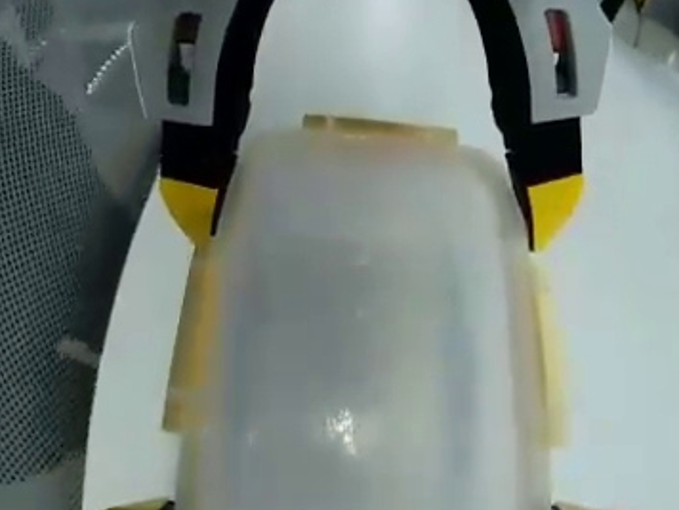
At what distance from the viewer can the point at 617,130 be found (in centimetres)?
30.0

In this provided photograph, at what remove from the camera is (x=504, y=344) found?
6.46 inches

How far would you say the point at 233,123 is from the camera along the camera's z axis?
0.111 metres

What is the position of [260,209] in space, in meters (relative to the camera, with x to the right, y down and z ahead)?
(-0.037, -0.022, 0.188)

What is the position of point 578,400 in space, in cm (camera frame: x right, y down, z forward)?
(12.6, 7.1, 17.5)

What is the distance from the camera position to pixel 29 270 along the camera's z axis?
173 millimetres

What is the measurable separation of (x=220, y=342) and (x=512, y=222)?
0.495ft

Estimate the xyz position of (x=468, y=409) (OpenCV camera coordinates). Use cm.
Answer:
(5.3, 6.1, 15.0)

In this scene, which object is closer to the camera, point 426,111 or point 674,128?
point 426,111

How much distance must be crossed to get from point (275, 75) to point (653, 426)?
351 mm

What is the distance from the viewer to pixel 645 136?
307 millimetres

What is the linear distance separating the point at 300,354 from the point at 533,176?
0.360ft

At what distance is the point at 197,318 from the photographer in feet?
0.523

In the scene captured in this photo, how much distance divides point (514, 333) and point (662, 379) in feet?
0.416

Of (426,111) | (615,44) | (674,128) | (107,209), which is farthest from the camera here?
(615,44)

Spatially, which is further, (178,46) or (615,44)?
(615,44)

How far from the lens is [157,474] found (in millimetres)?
150

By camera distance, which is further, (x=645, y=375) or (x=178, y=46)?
(x=645, y=375)

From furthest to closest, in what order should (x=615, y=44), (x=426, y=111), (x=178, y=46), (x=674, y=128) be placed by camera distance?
(x=615, y=44), (x=674, y=128), (x=426, y=111), (x=178, y=46)

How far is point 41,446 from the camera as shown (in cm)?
15.4

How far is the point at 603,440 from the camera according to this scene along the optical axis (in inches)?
6.43

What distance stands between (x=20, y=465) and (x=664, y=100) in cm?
69.1

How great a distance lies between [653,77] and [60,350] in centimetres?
69.4
